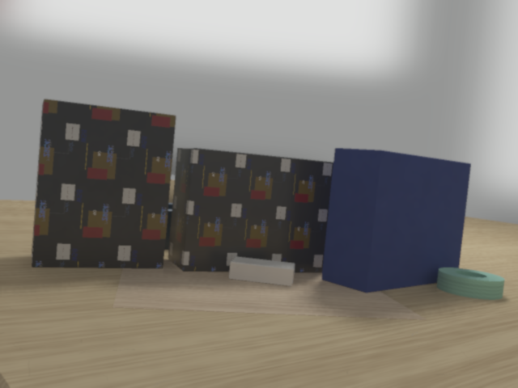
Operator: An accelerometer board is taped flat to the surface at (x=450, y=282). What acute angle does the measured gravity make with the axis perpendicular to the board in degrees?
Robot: 90
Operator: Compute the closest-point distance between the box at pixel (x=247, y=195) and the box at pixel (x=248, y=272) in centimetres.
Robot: 0.4
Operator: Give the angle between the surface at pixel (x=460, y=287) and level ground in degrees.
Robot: 90
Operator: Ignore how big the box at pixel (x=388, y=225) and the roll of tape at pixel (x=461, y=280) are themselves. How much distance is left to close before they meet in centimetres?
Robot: 0.5
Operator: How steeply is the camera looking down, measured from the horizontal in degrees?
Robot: 3
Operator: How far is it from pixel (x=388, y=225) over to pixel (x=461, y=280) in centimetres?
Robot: 9.9
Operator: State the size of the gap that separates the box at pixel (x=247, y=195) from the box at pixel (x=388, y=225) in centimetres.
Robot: 2.5
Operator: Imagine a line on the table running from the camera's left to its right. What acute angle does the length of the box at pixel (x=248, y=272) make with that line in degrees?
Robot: 7
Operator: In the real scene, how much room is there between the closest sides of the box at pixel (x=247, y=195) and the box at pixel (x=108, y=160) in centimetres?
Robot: 1.7
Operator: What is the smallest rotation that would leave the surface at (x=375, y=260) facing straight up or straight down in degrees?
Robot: 90
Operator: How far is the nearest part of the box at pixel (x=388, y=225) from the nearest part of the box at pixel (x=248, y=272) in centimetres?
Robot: 3.3
